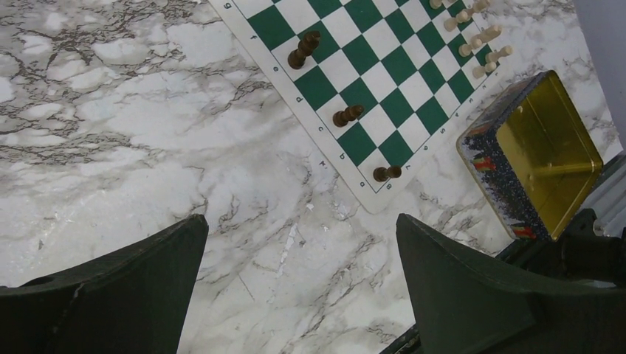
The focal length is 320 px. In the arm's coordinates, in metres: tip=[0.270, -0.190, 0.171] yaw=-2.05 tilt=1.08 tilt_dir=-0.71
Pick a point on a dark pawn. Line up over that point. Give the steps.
Dark pawn: at (307, 44)
Spot straight below the gripper: (237, 226)
Offset right in the picture ≈ 0.046 m
Offset up in the picture ≈ 0.161 m
Picture right, in the arm's axes = (cos(yaw), sin(yaw)) = (cos(-2.05), sin(-2.05)) = (-0.461, -0.887)
Picture up, in the arm's axes = (-sin(yaw), cos(yaw)) = (0.887, -0.461)
Move = offset right × picture right + offset up × picture up = 0.046 × (-0.461, -0.887) + 0.161 × (0.887, -0.461) = (0.122, -0.115) m
Target = tip + move = (0.270, -0.190) + (0.122, -0.115) = (0.392, -0.305) m
Length of the move = √(0.122² + (-0.115)²) = 0.168 m
Lined up before moving (within 0.02 m)? 0.168 ≥ 0.02, so no
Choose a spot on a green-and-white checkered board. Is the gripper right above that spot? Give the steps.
Green-and-white checkered board: at (385, 64)
Spot straight below the gripper: (237, 226)
Offset right in the picture ≈ 0.163 m
Offset up in the picture ≈ 0.190 m
Picture right, in the arm's axes = (cos(yaw), sin(yaw)) = (cos(-2.05), sin(-2.05)) = (-0.461, -0.887)
Picture up, in the arm's axes = (-sin(yaw), cos(yaw)) = (0.887, -0.461)
Move = offset right × picture right + offset up × picture up = 0.163 × (-0.461, -0.887) + 0.190 × (0.887, -0.461) = (0.093, -0.232) m
Target = tip + move = (0.270, -0.190) + (0.093, -0.232) = (0.363, -0.422) m
Length of the move = √(0.093² + (-0.232)²) = 0.250 m
Lined up (within 0.02 m)? 0.250 ≥ 0.02, so no
